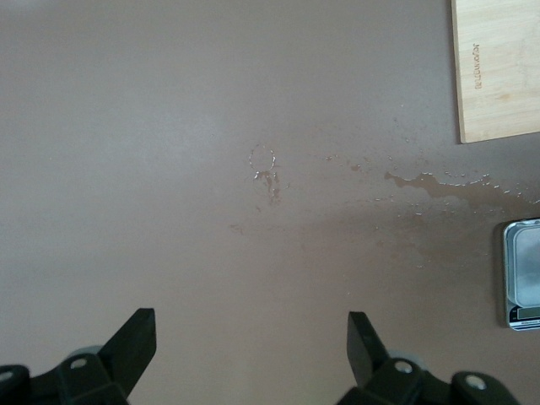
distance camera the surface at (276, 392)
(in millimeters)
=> 648
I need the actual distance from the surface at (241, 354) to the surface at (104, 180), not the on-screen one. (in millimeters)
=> 419
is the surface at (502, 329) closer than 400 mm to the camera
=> no
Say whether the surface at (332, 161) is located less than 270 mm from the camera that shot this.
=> no
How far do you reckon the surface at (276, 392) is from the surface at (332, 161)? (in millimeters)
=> 467
